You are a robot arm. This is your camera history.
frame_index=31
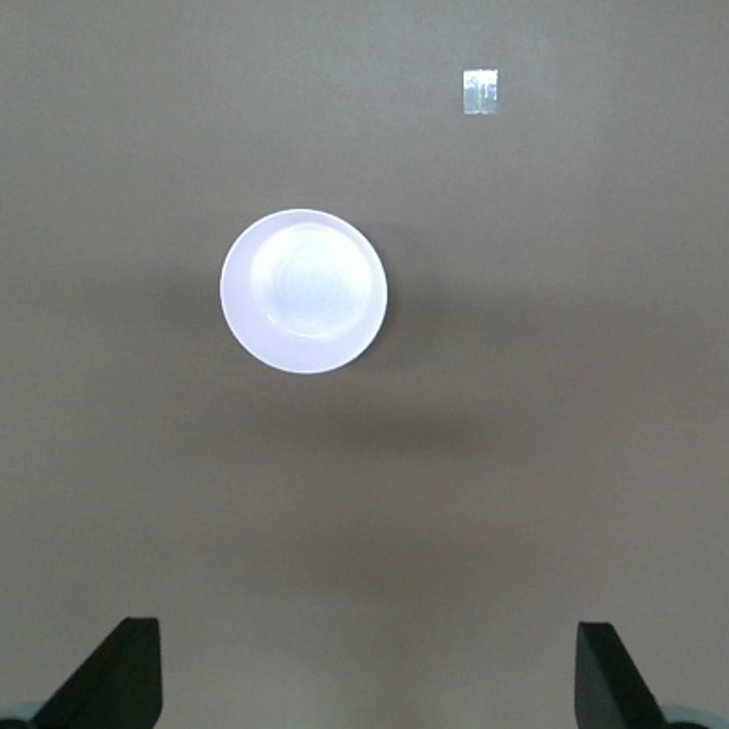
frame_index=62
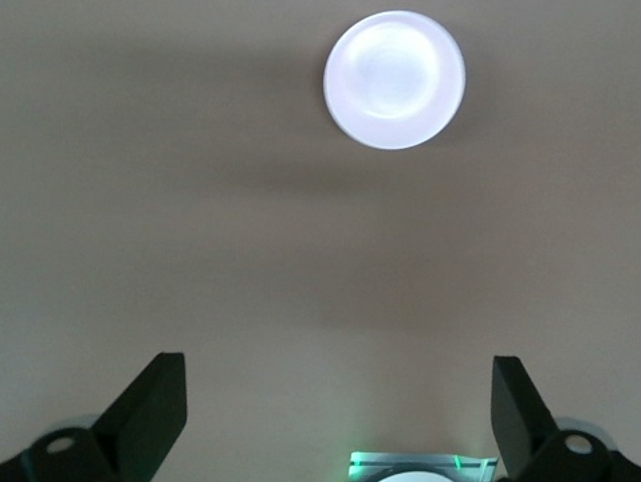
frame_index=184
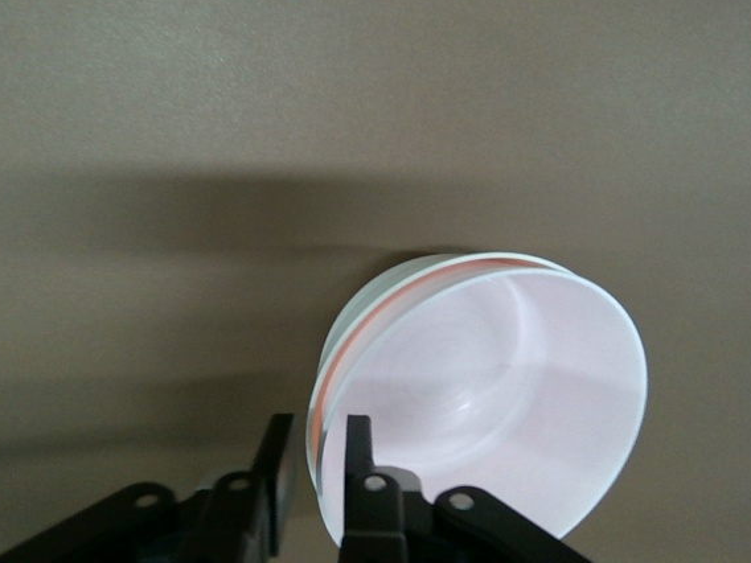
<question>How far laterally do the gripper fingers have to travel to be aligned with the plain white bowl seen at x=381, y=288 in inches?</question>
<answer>Right: 0.8 inches.</answer>
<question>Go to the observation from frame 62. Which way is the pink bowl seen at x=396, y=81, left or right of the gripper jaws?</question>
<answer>Right.</answer>
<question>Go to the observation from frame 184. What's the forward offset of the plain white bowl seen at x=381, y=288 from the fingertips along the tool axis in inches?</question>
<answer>0.8 inches.</answer>
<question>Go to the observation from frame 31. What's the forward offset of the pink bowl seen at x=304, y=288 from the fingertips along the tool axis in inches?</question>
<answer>15.5 inches.</answer>
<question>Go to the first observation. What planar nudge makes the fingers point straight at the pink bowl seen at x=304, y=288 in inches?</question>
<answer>Left: 3.1 inches / up: 3.5 inches.</answer>
